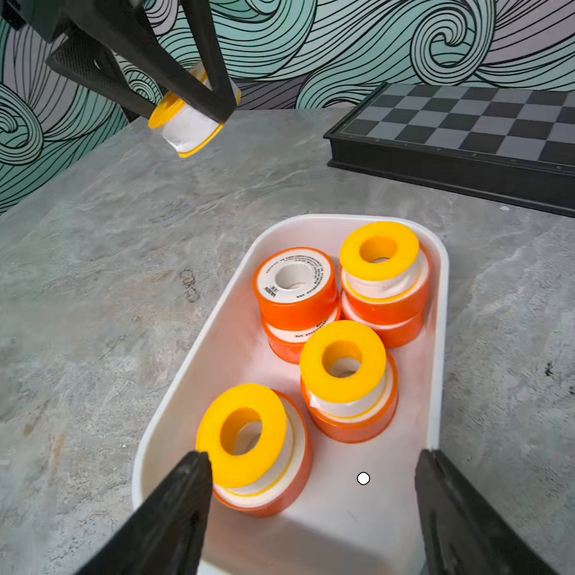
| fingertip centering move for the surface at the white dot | 3 cm right, 11 cm down. |
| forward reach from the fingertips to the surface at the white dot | 7 cm. |
